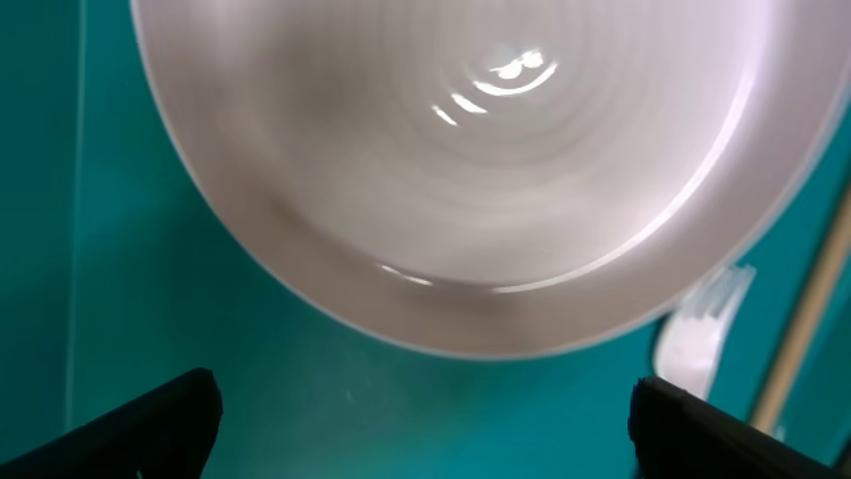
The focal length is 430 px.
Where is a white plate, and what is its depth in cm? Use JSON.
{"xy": [488, 165], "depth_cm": 13.5}
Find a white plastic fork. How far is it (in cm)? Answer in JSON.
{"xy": [689, 343], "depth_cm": 15.8}
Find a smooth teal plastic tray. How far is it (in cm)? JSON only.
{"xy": [140, 300], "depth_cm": 13.9}
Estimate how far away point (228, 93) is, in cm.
11.8
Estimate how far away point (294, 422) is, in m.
0.16
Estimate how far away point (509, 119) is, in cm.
13.3
